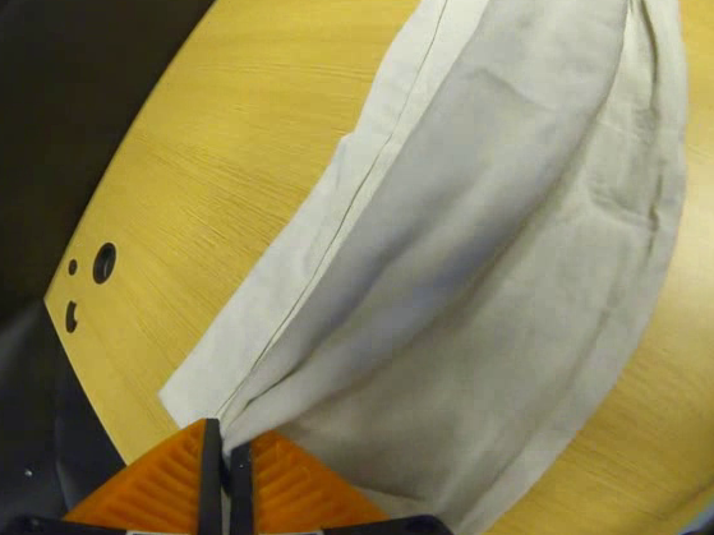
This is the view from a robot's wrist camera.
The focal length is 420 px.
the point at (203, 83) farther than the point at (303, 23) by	6 centimetres
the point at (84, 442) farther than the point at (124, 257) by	11 centimetres
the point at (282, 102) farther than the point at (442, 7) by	8 centimetres
